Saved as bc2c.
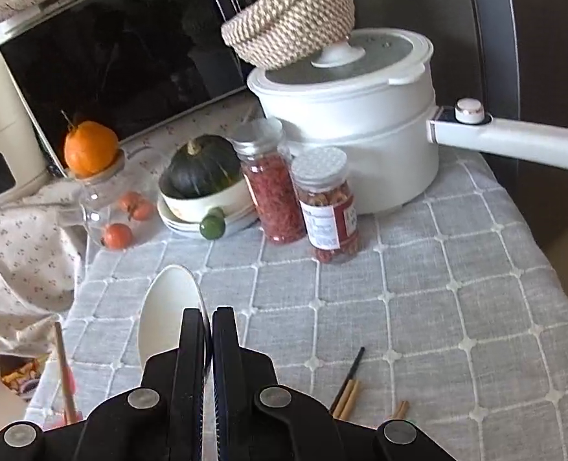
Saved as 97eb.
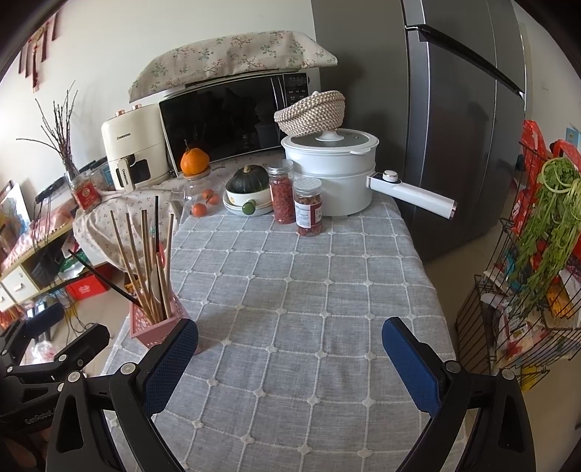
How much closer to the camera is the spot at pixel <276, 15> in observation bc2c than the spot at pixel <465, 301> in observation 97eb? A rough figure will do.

12 cm

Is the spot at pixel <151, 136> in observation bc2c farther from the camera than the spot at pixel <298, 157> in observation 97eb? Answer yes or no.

Yes

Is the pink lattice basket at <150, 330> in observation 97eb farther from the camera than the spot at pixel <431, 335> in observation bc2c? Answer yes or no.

No

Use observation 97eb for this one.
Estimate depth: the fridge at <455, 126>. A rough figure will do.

45 cm

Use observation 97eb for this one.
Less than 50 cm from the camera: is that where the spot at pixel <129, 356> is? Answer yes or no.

Yes

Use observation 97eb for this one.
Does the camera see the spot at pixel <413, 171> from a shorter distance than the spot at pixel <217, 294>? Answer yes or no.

No

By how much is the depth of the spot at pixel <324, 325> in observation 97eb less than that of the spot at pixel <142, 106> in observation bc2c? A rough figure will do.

26 cm

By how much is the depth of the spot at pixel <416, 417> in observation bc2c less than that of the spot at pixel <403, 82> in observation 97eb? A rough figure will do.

15 cm

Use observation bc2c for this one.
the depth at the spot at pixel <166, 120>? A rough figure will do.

61 cm

